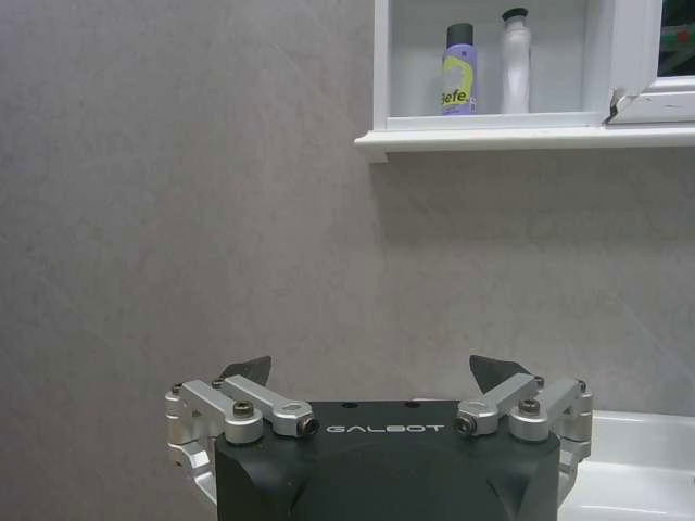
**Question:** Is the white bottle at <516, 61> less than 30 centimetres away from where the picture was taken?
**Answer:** No.

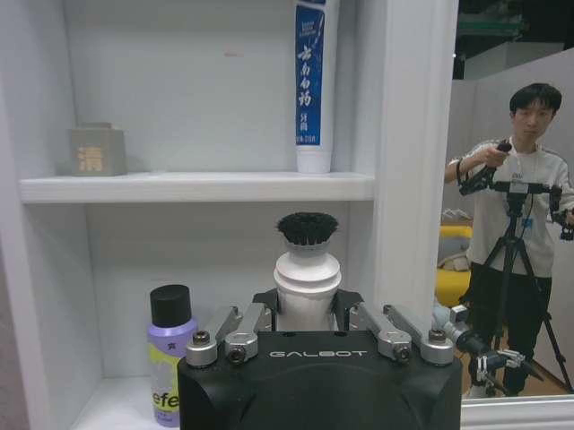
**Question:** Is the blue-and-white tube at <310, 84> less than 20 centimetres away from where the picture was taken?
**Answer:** No.

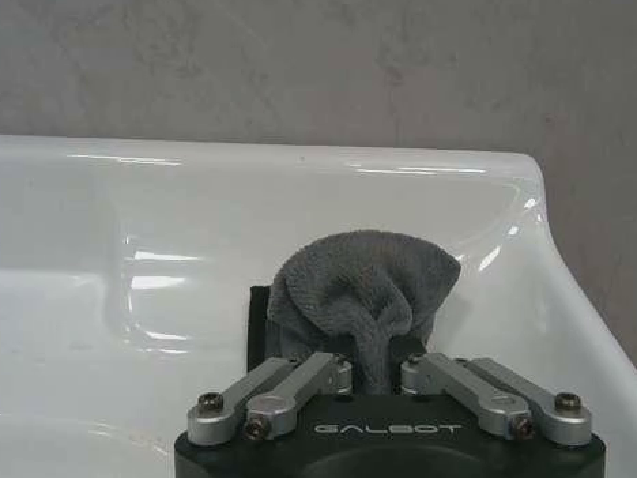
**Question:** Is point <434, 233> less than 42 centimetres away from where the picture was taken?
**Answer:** Yes.

